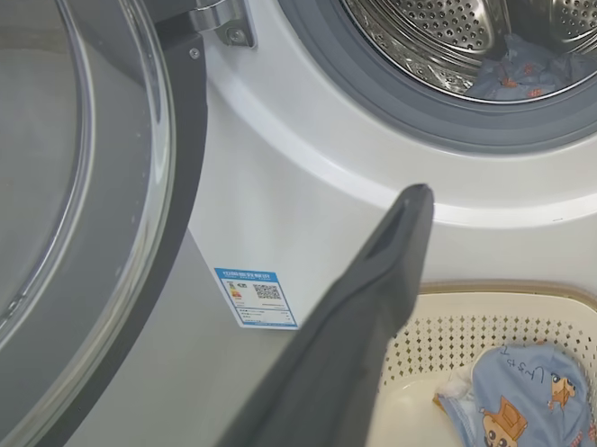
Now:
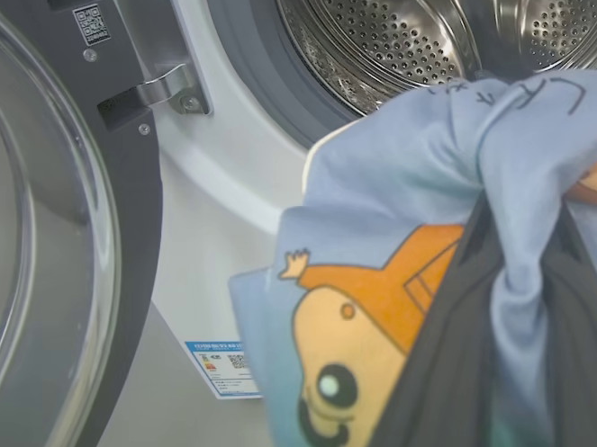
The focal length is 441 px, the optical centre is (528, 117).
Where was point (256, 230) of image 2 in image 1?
[289, 163]
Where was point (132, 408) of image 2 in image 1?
[161, 328]
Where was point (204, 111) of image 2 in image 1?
[249, 44]
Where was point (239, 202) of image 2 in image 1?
[275, 135]
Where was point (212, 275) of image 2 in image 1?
[245, 204]
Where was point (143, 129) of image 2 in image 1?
[193, 53]
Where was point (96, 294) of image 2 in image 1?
[151, 189]
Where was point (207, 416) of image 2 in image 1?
[230, 341]
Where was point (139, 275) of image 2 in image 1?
[182, 189]
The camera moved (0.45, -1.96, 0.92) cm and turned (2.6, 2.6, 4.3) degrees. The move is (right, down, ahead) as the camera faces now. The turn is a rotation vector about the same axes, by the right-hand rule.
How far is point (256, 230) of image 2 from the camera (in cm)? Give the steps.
In image 1: (289, 163)
Lens distortion: small
Without the rotation = (289, 163) rotated by (-2.6, -2.6, -4.3) degrees = (266, 204)
Parallax in y = 204 - 230 = -26 px
Pixels from centre = 204 - 117 = 87 px
Depth = (focal length × move down - pixels from centre × move ahead) / parallax = (441 × (-1.96) - 87 × 0.92) / (-26) = (-864.36 - 80.04) / (-26) = -944.4 / (-26) = 36.3 cm
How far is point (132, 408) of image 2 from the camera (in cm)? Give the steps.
In image 1: (161, 328)
Lens distortion: too large to triangulate
Depth ≈ 47.0 cm
